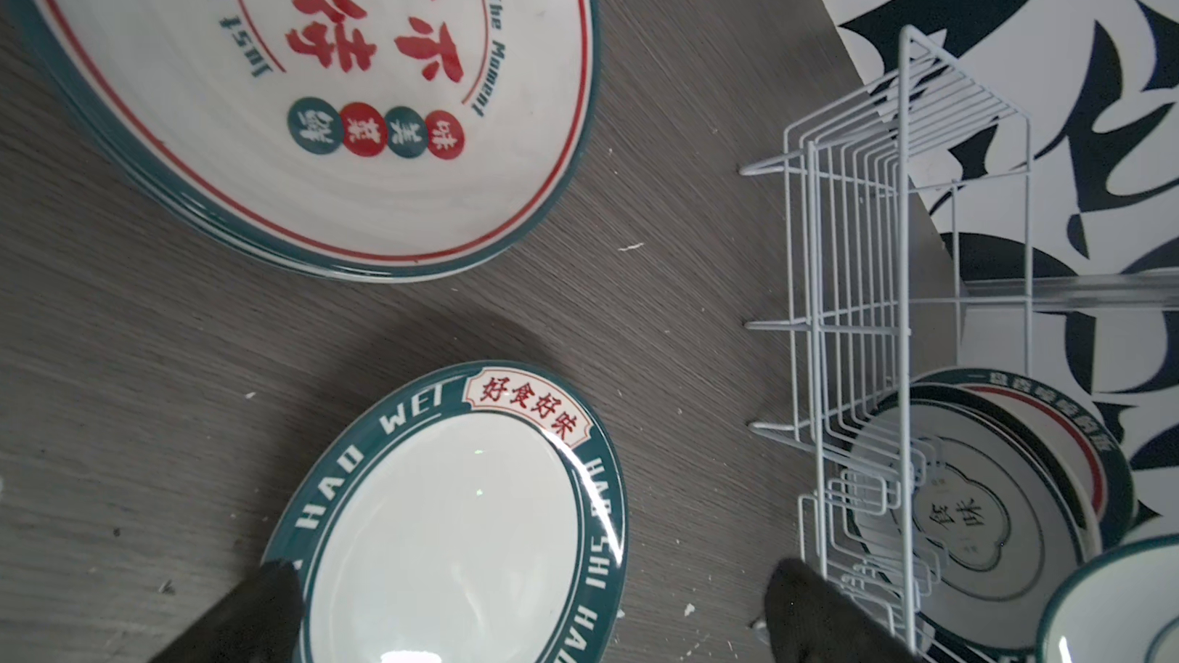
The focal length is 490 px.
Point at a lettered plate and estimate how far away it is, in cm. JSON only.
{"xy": [328, 67], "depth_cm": 16.8}
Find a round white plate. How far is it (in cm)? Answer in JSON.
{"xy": [1063, 424], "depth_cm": 38.9}
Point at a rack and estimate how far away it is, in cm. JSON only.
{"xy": [923, 124], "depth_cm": 56.8}
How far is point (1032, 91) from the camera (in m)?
0.500
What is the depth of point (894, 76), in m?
0.536
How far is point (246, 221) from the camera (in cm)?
14.2
